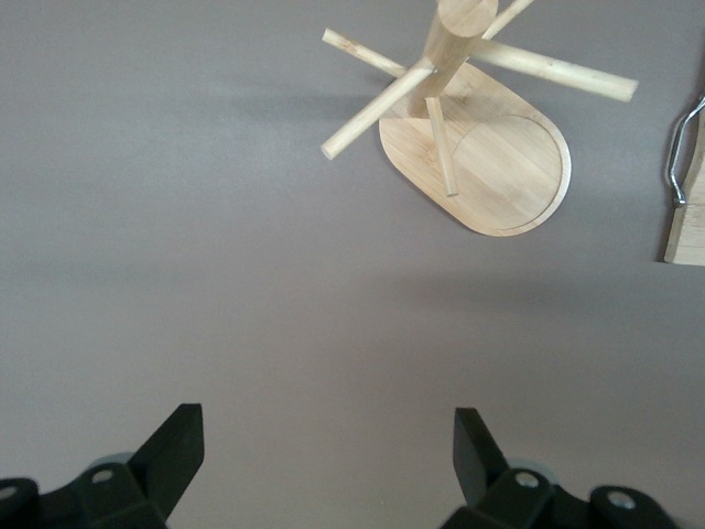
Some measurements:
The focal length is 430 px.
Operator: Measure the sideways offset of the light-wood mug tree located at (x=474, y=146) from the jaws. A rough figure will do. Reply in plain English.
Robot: Looks like 14cm right.
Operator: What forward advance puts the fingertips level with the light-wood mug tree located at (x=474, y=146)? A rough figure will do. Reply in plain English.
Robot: That'd be 31cm.
